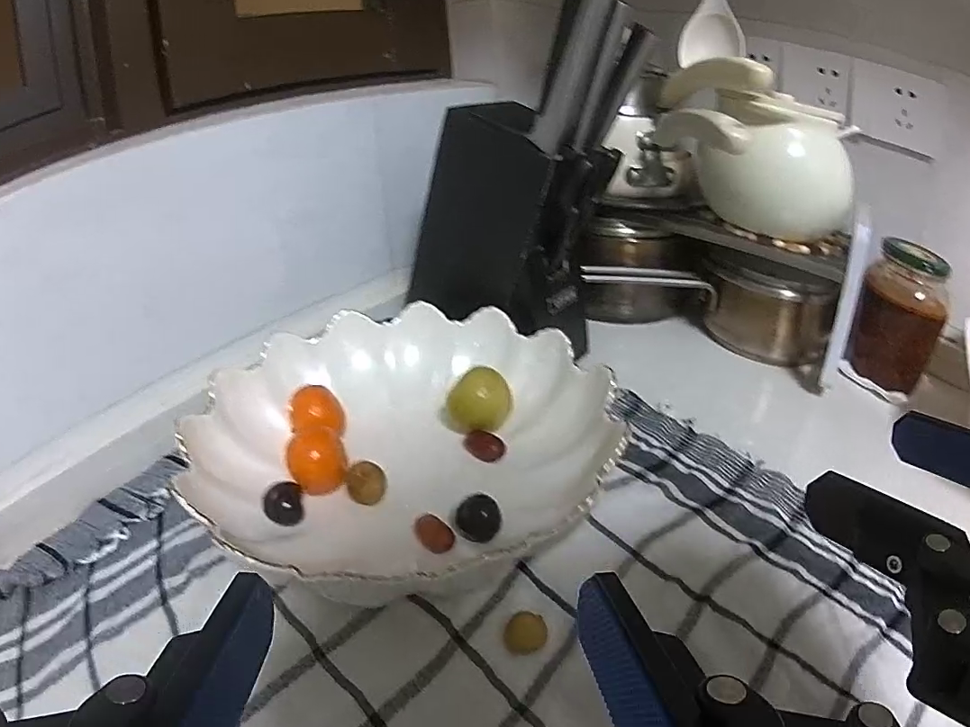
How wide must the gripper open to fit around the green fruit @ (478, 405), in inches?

~1.8 in

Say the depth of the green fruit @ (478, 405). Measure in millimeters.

~385 mm

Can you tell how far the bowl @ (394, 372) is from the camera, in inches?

~17.8 in

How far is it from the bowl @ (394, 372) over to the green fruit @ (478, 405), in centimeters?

~9.6 cm

